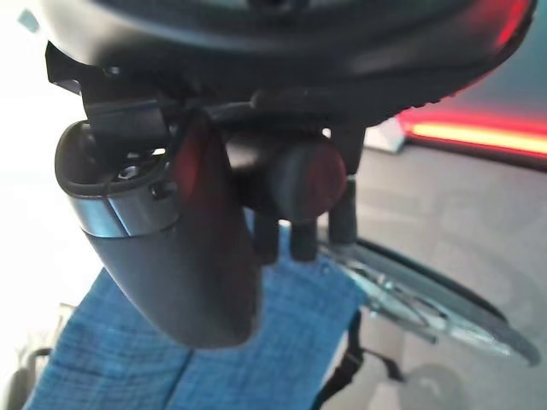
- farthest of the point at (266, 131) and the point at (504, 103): The point at (504, 103).
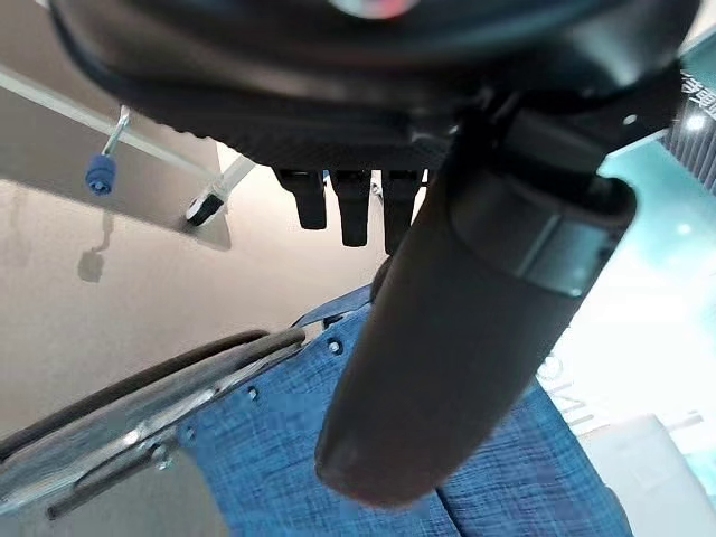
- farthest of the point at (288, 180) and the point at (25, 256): The point at (25, 256).
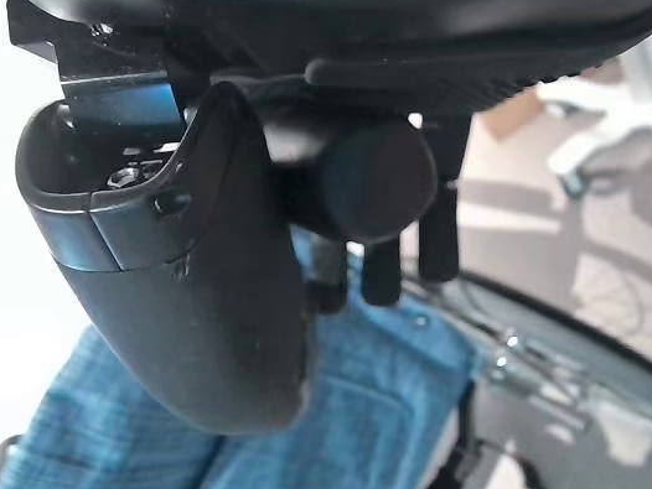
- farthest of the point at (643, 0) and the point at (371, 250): The point at (371, 250).
